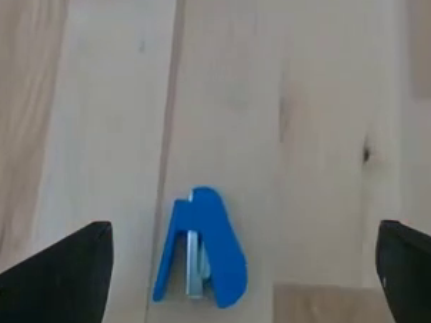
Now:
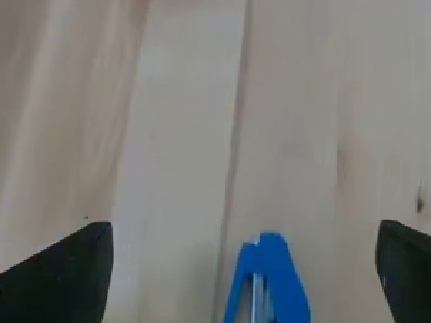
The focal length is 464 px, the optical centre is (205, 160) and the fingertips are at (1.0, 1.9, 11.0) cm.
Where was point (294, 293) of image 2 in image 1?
[231, 250]
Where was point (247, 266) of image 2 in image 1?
[180, 224]
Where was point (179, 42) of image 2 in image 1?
out of view
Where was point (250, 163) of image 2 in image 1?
[187, 118]
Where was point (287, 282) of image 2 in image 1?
[223, 238]
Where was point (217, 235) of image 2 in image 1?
[154, 191]
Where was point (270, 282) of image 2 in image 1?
[205, 239]
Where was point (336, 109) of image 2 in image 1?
[277, 59]
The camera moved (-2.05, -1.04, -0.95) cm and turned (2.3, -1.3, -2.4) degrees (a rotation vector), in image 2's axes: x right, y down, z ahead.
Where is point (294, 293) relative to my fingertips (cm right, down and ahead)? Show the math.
Same point in image 1: (231, 250)
Lens distortion: small
With the camera's turn undone = (231, 250) rotated by (-2.3, 1.3, 2.4) degrees = (238, 271)
Shift in x = 238 − 294 = -56 px
Pixels from centre = 238 − 205 = 33 px
Depth = (focal length × move right − pixels from centre × move ahead) / shift = (464 × (-2.05) − 33 × (-0.95)) / (-56) = (-951.2 − (-31.35)) / (-56) = -919.85 / (-56) = 16.4 cm
Right of the camera = (x − centre x) × depth / focal length = (294 − 205) × 16.4 / 464 = 3.1 cm
Down from the camera = (y − centre y) × depth / focal length = (293 − 160) × 16.4 / 464 = 4.7 cm
Offset = (right, down, depth) − fingertips = (3.1, 4.7, 16.4) − (1.0, 1.9, 11.0) = (2.1, 2.8, 5.4) cm
Between the fingers? no
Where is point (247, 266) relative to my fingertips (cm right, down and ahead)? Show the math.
Same point in image 1: (180, 224)
Lens distortion: small
With the camera's turn undone = (180, 224) rotated by (-2.3, 1.3, 2.4) degrees = (187, 242)
Shift in x = 187 − 247 = -60 px
Pixels from centre = 187 − 205 = -18 px
Depth = (focal length × move right − pixels from centre × move ahead) / shift = (464 × (-2.05) − (-18) × (-0.95)) / (-60) = (-951.2 − 17.1) / (-60) = -968.3 / (-60) = 16.1 cm
Right of the camera = (x − centre x) × depth / focal length = (247 − 205) × 16.1 / 464 = 1.5 cm
Down from the camera = (y − centre y) × depth / focal length = (266 − 160) × 16.1 / 464 = 3.7 cm
Offset = (right, down, depth) − fingertips = (1.5, 3.7, 16.1) − (1.0, 1.9, 11.0) = (0.5, 1.8, 5.1) cm
Between the fingers? no
